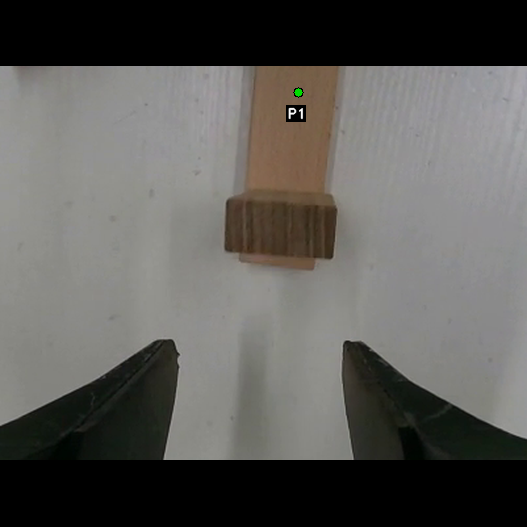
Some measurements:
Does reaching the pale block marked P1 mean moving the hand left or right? Right
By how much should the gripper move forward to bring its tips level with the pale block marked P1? 90 mm
